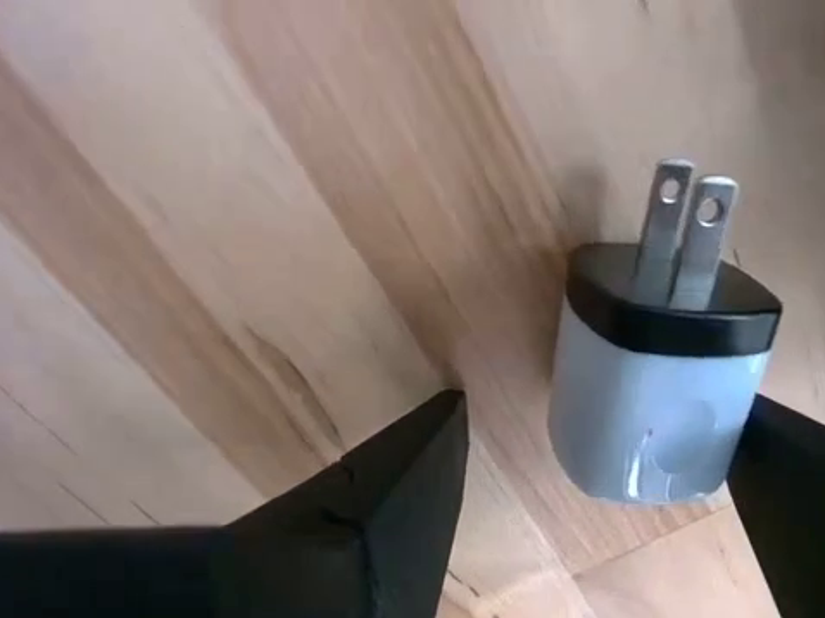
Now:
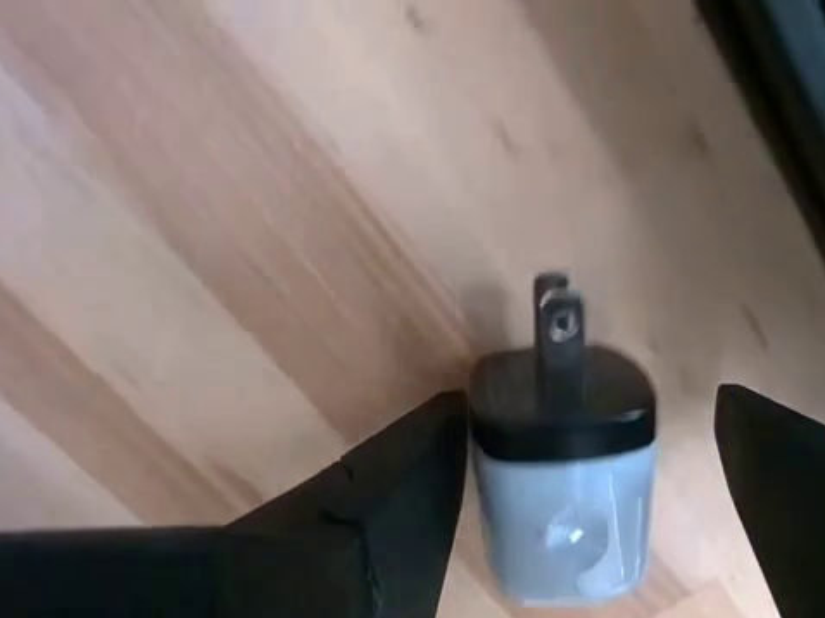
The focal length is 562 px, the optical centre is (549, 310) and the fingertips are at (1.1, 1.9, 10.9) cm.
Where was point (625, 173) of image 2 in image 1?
[755, 65]
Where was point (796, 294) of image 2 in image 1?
out of view
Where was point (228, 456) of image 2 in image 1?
[268, 327]
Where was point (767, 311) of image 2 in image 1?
out of view
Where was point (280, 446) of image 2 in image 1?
[328, 318]
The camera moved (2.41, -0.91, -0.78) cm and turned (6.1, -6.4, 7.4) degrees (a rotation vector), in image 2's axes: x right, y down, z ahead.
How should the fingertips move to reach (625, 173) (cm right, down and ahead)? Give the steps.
In image 1: (755, 65)
Lens distortion: small
Without the rotation = (755, 65) rotated by (-6.1, 6.4, -7.4) degrees = (788, 96)
Disparity in x = 788 - 625 = 163 px
Pixels from centre = 788 - 549 = 239 px
Depth = (focal length · move right - pixels from centre · move ahead) / disparity = (562 · 2.41 - 239 · (-0.78)) / 163 = (1354.42 - (-186.42)) / 163 = 1540.84 / 163 = 9.5 cm
Right of the camera = (x - centre x) · depth / focal length = (625 - 549) · 9.5 / 562 = 1.3 cm
Down from the camera = (y - centre y) · depth / focal length = (173 - 310) · 9.5 / 562 = -2.3 cm
From the fingertips = (right, down, depth) - fingertips = (1.3, -2.3, 9.5) - (1.1, 1.9, 10.9) = (0.2, -4.2, -1.4) cm
Between the fingers? no
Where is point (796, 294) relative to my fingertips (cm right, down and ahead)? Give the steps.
In image 1: out of view, so can't triangulate
Estimated depth ≈ 10.0 cm
Right of the camera = (x - centre x) · depth / focal length = (796 - 549) · 10.0 / 562 = 4.4 cm
Down from the camera = (y - centre y) · depth / focal length = (294 - 310) · 10.0 / 562 = -0.3 cm
From the fingertips = (right, down, depth) - fingertips = (4.4, -0.3, 10.0) - (1.1, 1.9, 10.9) = (3.3, -2.2, -0.9) cm
Between the fingers? no
